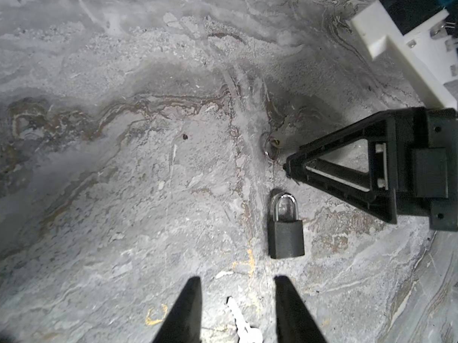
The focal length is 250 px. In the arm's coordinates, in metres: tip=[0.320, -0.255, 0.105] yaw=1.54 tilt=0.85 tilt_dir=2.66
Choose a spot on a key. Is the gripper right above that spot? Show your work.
Key: pixel (244, 330)
Where the gripper would land: (175, 261)
Gap right in the picture ~ 0.056 m
Gap up in the picture ~ -0.048 m
Picture right, in the arm's axes = (cos(yaw), sin(yaw)) = (cos(1.54), sin(1.54)) = (0.031, 1.000)
Picture up, in the arm's axes = (-sin(yaw), cos(yaw)) = (-1.000, 0.031)
Move = gap right * picture right + gap up * picture up = 0.056 * (0.031, 1.000) + (-0.048) * (-1.000, 0.031) = (0.050, 0.055) m
New position = tip + move = (0.320, -0.255) + (0.050, 0.055) = (0.370, -0.200) m
Length of the move = sqrt(0.050**2 + 0.055**2) = 0.074 m
Lined up (within 0.02 m)? 0.074 >= 0.02, so no
